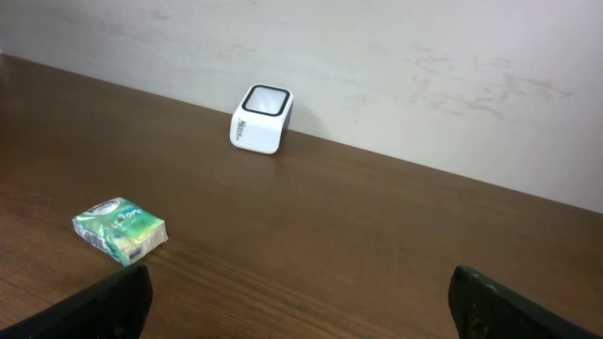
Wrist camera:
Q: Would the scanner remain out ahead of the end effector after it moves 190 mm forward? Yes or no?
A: Yes.
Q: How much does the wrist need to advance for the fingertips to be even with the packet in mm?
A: 169
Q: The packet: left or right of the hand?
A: left
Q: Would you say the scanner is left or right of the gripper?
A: left
